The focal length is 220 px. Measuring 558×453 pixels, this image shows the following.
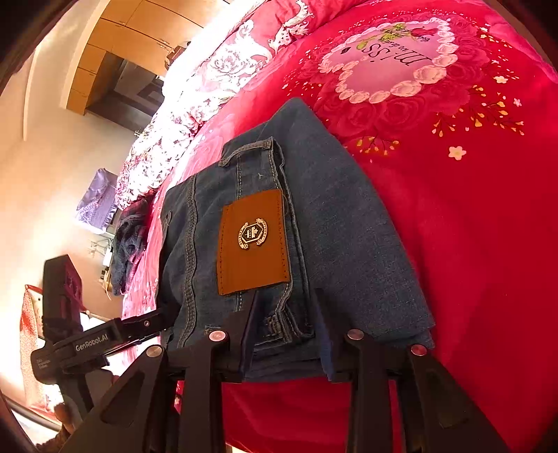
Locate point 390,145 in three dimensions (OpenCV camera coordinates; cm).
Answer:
(7.4, -6.6, 12.6)

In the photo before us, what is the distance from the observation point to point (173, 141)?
633mm

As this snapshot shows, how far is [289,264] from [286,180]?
67mm

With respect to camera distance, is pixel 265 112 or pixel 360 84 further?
pixel 265 112

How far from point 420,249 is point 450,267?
0.064 feet

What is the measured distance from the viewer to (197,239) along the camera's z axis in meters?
0.17

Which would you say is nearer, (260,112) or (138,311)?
(260,112)

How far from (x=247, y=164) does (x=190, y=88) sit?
550mm

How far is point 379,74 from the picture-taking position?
15.2cm

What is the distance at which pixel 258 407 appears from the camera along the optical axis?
0.13m

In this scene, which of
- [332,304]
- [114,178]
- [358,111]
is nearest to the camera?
[332,304]

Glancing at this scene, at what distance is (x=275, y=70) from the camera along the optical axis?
0.37m

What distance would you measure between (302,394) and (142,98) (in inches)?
165.00

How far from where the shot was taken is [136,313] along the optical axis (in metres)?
0.48

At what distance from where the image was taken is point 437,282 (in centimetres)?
8.3

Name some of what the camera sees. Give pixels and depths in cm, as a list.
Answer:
- jeans (348, 227): 11.3 cm

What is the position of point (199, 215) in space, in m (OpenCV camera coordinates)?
(-0.079, -0.023, 0.189)

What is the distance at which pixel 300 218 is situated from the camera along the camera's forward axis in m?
0.14
